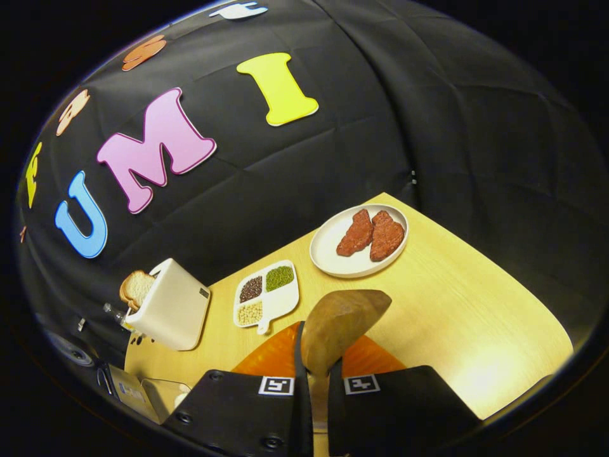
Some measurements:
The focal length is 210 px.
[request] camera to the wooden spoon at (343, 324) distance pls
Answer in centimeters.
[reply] ~8.2 cm.
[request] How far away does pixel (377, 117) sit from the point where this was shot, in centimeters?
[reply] ~58.2 cm.
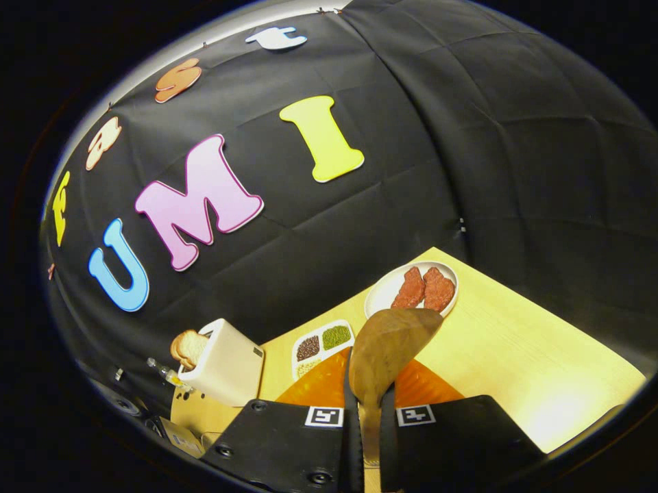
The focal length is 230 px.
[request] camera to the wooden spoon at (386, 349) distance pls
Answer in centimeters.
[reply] ~8.4 cm.
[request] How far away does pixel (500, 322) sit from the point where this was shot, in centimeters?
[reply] ~25.2 cm.
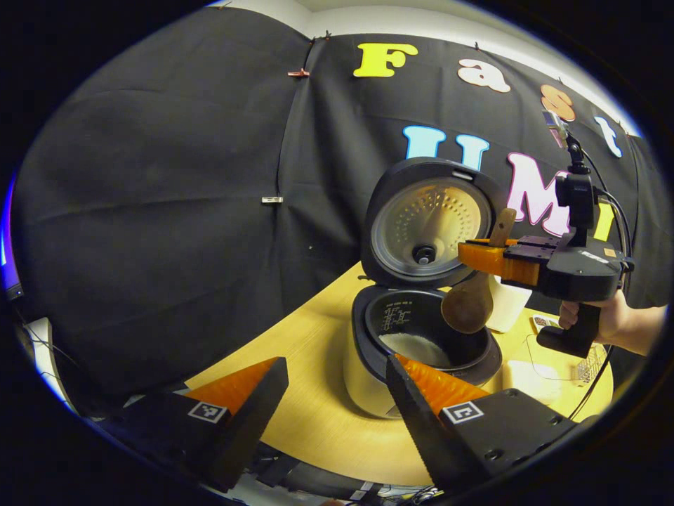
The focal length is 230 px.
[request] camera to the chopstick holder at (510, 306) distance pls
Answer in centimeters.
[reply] ~44.8 cm.
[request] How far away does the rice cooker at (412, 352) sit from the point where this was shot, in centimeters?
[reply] ~35.9 cm.
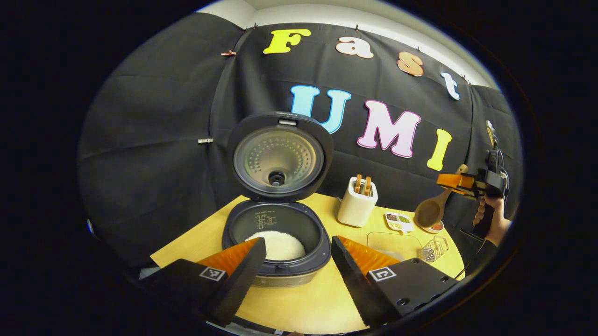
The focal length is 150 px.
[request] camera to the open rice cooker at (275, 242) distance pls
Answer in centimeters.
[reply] ~36.2 cm.
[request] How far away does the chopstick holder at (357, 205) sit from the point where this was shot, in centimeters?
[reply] ~51.2 cm.
